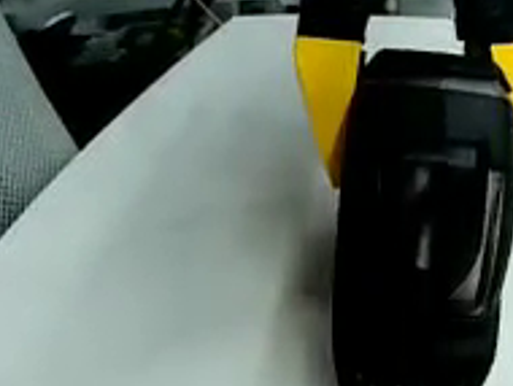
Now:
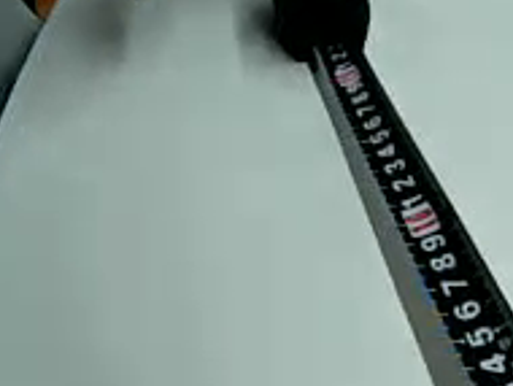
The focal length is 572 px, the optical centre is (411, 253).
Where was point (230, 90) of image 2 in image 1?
out of view
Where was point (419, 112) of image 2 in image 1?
out of view
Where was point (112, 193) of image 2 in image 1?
out of view
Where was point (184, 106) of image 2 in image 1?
out of view
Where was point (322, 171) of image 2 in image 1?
out of view
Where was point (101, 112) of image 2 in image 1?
out of view
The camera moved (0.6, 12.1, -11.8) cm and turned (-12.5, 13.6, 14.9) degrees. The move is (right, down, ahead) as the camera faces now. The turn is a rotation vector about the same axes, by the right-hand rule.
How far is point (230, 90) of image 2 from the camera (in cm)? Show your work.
Match in image 1: out of view, so can't triangulate
Depth ≈ 26.2 cm
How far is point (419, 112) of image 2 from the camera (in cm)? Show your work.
Match in image 1: out of view, so can't triangulate
Depth ≈ 25.4 cm
